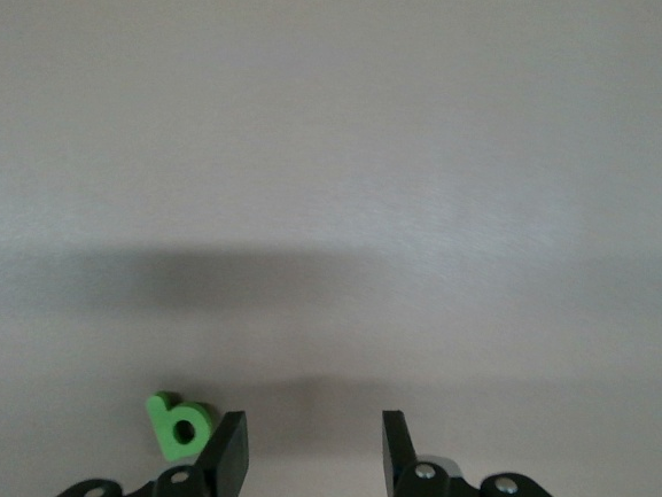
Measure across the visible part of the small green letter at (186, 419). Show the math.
Physical size ≈ 2.5 cm
Edges: (155, 431), (206, 413)
Size in the image = √((206 − 155)² + (431 − 413)²) = 54 px
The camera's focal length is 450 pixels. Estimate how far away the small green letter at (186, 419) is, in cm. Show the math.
Depth = focal length × physical size ÷ size in the image = 450 × 2.5 ÷ 54 = 20.8 cm
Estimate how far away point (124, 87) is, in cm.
21.0
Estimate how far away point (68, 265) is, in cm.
21.1
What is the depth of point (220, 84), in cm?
21.2
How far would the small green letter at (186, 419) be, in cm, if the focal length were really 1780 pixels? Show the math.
Depth = focal length × physical size ÷ size in the image = 1780 × 2.5 ÷ 54 = 82.4 cm
